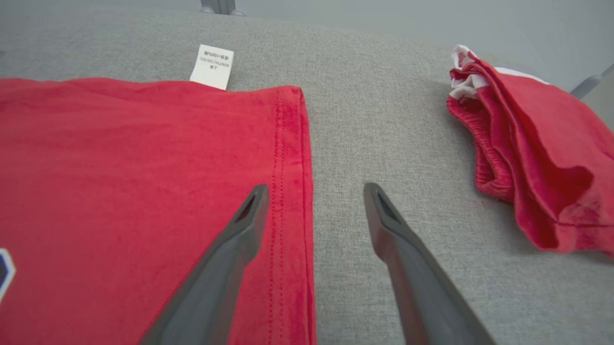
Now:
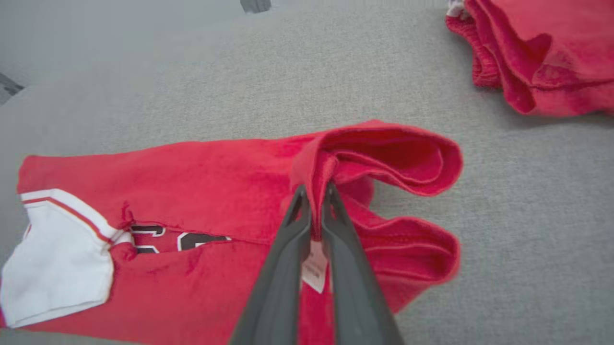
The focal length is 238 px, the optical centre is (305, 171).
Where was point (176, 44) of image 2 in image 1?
[90, 20]
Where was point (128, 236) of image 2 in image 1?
out of view
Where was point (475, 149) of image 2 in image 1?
[481, 278]
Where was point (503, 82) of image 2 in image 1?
[517, 200]
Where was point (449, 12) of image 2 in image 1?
[453, 93]
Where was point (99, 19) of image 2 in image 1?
out of view
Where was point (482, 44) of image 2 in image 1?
[493, 146]
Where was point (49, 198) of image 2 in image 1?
out of view
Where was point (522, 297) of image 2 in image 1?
out of view
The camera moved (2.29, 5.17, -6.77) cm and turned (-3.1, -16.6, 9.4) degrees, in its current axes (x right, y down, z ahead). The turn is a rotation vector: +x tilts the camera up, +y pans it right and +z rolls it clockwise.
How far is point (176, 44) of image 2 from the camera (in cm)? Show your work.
In image 1: (90, 20)
Lens distortion: too large to triangulate
Estimated depth ≈ 33.6 cm
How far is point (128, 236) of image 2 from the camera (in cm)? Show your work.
In image 1: out of view, so can't triangulate
Estimated depth ≈ 18.6 cm
